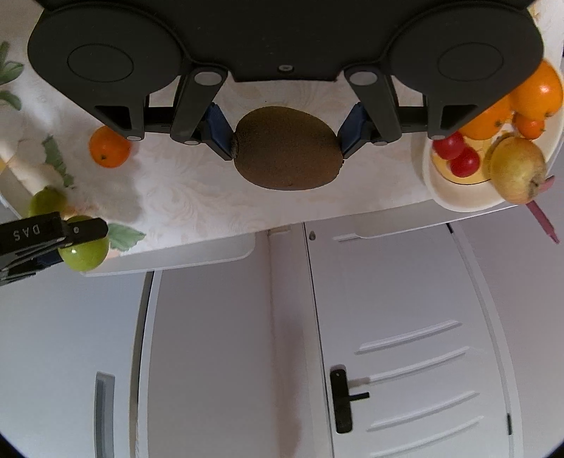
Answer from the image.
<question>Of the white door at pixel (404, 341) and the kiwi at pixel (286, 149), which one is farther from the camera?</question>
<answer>the white door</answer>
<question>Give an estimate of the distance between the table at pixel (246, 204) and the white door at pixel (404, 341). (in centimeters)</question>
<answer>98.3 cm</answer>
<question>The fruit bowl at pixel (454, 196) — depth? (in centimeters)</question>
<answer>24.3 cm</answer>
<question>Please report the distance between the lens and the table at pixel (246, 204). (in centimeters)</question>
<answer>26.9 cm</answer>
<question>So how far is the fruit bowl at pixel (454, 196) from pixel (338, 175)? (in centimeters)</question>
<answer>13.4 cm</answer>
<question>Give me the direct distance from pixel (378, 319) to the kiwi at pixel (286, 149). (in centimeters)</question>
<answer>106.5 cm</answer>
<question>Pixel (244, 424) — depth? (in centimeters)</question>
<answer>49.7 cm</answer>
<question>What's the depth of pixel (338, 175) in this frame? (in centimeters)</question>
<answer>24.7 cm</answer>
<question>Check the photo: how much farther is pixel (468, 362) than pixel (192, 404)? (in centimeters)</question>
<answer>41.7 cm</answer>
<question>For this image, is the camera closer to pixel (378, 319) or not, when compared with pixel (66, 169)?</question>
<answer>no</answer>
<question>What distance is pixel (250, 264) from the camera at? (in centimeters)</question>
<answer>94.1 cm</answer>
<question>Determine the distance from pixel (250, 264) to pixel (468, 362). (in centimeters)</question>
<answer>100.0 cm</answer>
